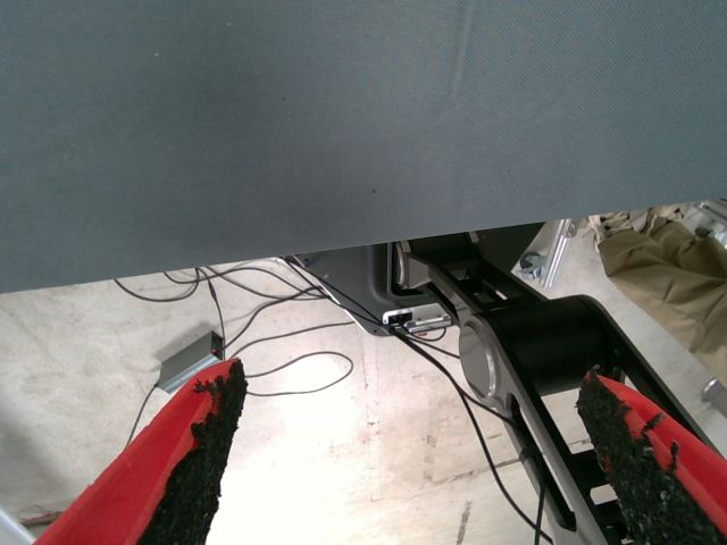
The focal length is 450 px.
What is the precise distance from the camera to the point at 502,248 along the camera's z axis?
1.018 m

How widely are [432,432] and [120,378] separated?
1.290m

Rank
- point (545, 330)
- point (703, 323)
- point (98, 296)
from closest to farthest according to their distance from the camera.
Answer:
1. point (545, 330)
2. point (703, 323)
3. point (98, 296)

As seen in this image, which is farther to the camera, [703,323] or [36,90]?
[703,323]

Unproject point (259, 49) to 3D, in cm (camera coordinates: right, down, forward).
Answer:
(-4.2, -8.6, 16.6)

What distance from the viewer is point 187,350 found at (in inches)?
54.06

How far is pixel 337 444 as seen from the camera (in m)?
1.893

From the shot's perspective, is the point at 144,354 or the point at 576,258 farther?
the point at 576,258

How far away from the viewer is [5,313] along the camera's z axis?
1150 millimetres

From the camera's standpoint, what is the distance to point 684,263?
1.309 m

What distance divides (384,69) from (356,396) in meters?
1.635

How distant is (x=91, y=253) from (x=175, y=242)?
0.037 meters

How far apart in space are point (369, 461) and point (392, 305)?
1271 millimetres

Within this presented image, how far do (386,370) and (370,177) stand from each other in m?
1.509

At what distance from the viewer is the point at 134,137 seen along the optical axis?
0.175 m

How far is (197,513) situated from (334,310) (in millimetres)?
1375

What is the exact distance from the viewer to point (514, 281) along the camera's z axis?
0.738 metres

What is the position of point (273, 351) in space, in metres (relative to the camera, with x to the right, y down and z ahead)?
(-0.325, 0.243, 1.475)

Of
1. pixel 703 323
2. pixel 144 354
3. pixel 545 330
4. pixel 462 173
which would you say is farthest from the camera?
pixel 144 354

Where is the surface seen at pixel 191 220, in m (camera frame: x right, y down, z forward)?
(-0.082, -0.026, 0.201)

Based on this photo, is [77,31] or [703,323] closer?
[77,31]

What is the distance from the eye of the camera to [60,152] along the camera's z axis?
0.172 metres

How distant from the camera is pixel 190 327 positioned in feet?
4.339
